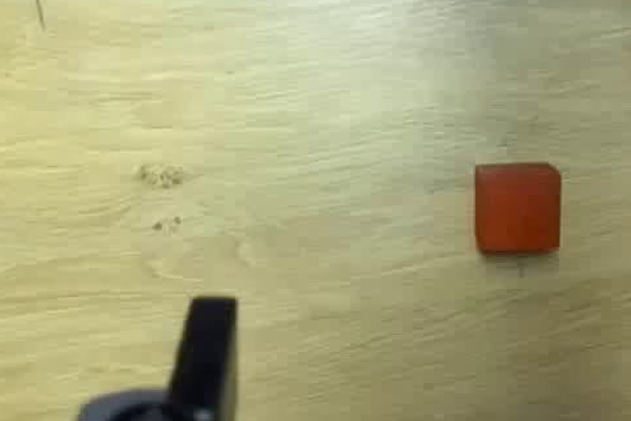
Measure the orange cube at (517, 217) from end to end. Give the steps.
Physical size: about 4.8 cm
Opposite edges: (517, 164), (517, 252)
Size in the image = 252 - 164 = 88 px
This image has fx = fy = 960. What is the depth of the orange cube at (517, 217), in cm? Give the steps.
Depth = focal length * physical size / size in the image = 960 * 4.8 / 88 = 52.4 cm
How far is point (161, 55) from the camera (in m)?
0.51
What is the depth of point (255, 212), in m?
0.53
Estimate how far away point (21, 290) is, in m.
0.55
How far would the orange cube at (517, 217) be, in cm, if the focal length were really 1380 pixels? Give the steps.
Depth = focal length * physical size / size in the image = 1380 * 4.8 / 88 = 75.3 cm
